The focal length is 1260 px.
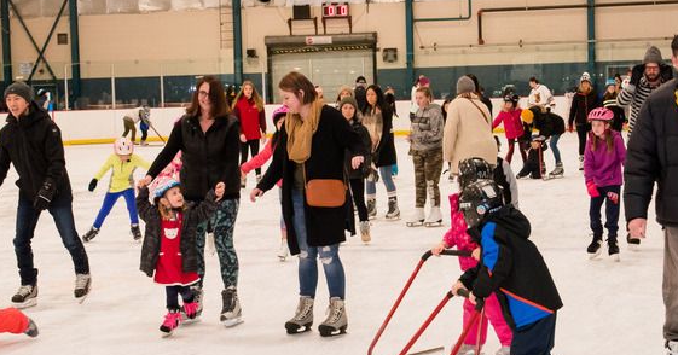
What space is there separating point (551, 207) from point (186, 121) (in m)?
6.94

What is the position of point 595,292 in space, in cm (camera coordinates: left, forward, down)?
(-158, 776, 71)

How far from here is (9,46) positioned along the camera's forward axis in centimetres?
3381

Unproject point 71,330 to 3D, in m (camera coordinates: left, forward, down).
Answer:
(1.48, 6.97, 0.85)

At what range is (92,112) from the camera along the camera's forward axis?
29.2m

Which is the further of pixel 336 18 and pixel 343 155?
pixel 336 18

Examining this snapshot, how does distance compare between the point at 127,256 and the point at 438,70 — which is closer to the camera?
the point at 127,256

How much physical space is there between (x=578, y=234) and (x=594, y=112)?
1.80 meters

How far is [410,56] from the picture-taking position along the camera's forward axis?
3153 cm

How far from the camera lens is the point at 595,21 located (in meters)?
30.7

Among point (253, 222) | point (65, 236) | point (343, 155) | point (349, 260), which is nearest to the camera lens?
point (343, 155)

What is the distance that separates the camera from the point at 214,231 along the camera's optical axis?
684cm

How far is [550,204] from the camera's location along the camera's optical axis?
13.2m

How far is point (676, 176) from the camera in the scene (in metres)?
4.88

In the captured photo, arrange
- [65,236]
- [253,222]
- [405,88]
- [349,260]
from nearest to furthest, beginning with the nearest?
[65,236]
[349,260]
[253,222]
[405,88]

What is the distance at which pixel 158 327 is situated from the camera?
6968 millimetres

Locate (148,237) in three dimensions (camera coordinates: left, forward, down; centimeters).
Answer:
(100, 661, 31)

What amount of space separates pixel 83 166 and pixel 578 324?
15765 millimetres

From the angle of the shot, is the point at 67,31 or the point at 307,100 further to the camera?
the point at 67,31

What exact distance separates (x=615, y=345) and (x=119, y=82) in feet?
84.0

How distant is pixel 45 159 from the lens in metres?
7.53

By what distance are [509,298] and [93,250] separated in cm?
648

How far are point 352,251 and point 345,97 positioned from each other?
5.16 feet
